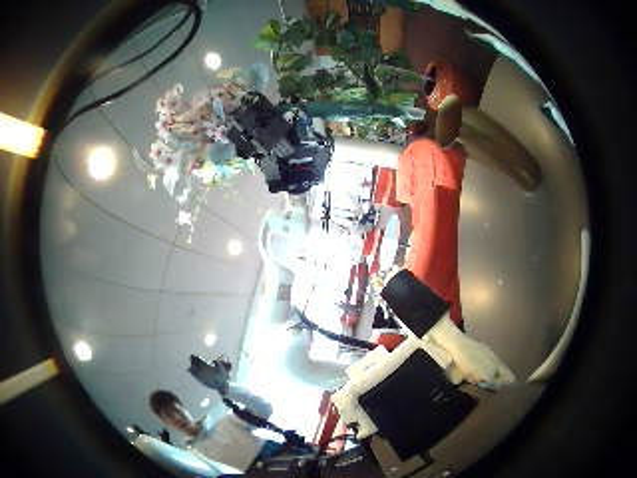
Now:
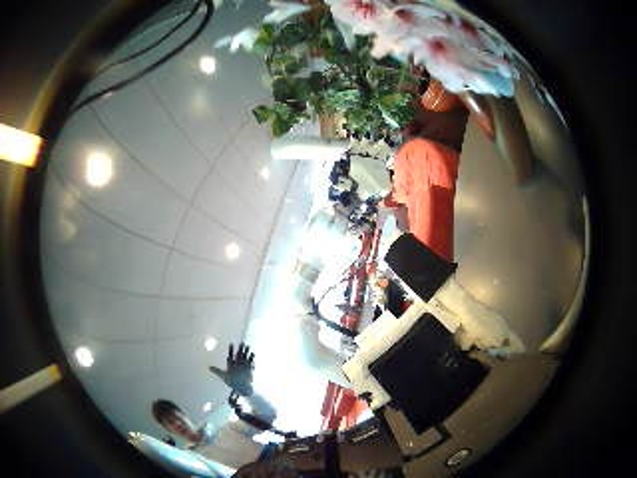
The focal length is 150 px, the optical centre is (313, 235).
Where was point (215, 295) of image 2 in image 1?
[217, 292]
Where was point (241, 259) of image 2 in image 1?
[243, 256]
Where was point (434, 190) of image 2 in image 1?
[439, 190]
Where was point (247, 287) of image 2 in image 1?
[249, 284]
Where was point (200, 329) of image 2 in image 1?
[200, 325]
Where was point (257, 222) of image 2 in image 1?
[260, 219]
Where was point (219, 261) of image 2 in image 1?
[221, 258]
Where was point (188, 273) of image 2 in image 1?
[189, 269]
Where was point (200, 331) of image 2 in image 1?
[200, 327]
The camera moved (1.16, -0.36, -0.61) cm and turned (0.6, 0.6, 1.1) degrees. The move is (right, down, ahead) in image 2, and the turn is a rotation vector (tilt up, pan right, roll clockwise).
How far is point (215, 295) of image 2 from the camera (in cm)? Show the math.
Match in image 1: (217, 292)
Lens distortion: too large to triangulate
Depth ≈ 195.1 cm
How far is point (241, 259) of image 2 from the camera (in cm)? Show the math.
Match in image 1: (243, 256)
Lens distortion: small
Corrected for the turn = (243, 256) rotated by (-0.6, -0.6, -1.1) degrees = (241, 259)
Shift in x = 241 - 241 = 0 px, too small to triangulate
Depth ≈ 253.0 cm
